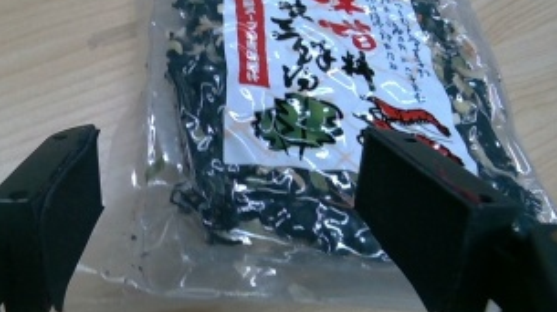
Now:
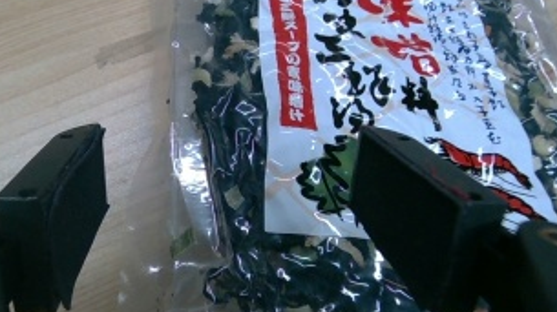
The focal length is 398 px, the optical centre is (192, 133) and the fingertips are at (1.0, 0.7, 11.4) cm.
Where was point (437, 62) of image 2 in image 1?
[374, 40]
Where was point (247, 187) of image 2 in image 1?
[209, 127]
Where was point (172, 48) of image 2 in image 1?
[151, 27]
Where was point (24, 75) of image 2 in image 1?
[28, 55]
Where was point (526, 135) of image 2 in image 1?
[448, 97]
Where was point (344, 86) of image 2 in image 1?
[294, 56]
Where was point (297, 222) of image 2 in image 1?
[251, 156]
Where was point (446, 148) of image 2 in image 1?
[378, 104]
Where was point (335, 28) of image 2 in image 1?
[287, 13]
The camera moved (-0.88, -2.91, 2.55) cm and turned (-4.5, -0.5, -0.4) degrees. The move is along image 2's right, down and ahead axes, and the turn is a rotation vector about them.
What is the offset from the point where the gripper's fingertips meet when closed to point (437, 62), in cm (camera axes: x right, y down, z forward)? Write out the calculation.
In image 1: (374, 40)
Lens distortion: small
Without the rotation = (374, 40) rotated by (4.5, 0.5, 0.4) degrees = (383, 7)
Parallax in y = 7 − 62 = -55 px
Pixels from centre = 7 − 133 = -126 px
Depth = (focal length × move down − pixels from centre × move ahead) / parallax = (398 × (-2.91) − (-126) × 2.55) / (-55) = (-1158.18 − (-321.3)) / (-55) = -836.88 / (-55) = 15.2 cm
Right of the camera = (x − centre x) × depth / focal length = (437 − 192) × 15.2 / 398 = 9.4 cm
Down from the camera = (y − centre y) × depth / focal length = (62 − 133) × 15.2 / 398 = -2.7 cm
From the fingertips = (right, down, depth) − fingertips = (9.4, -2.7, 15.2) − (1.0, 0.7, 11.4) = (8.4, -3.4, 3.8) cm
Between the fingers? no
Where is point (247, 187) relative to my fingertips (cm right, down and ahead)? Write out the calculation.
In image 1: (209, 127)
Lens distortion: small
Without the rotation = (209, 127) rotated by (4.5, 0.5, 0.4) degrees = (213, 96)
Parallax in y = 96 − 187 = -91 px
Pixels from centre = 96 − 133 = -37 px
Depth = (focal length × move down − pixels from centre × move ahead) / parallax = (398 × (-2.91) − (-37) × 2.55) / (-91) = (-1158.18 − (-94.35)) / (-91) = -1063.83 / (-91) = 11.7 cm
Right of the camera = (x − centre x) × depth / focal length = (247 − 192) × 11.7 / 398 = 1.6 cm
Down from the camera = (y − centre y) × depth / focal length = (187 − 133) × 11.7 / 398 = 1.6 cm
From the fingertips = (right, down, depth) − fingertips = (1.6, 1.6, 11.7) − (1.0, 0.7, 11.4) = (0.6, 0.9, 0.3) cm
Between the fingers? yes
